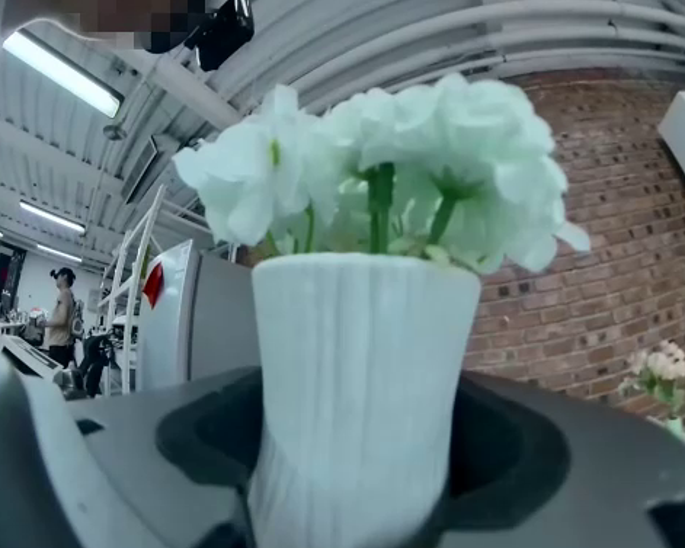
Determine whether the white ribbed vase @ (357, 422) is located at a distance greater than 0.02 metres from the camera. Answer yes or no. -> yes
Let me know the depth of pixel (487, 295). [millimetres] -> 724 millimetres
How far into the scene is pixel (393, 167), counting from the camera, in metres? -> 0.057 metres
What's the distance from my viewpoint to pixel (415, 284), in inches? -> 2.0 inches
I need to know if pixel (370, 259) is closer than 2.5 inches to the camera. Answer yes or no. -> yes
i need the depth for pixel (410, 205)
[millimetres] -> 63 millimetres
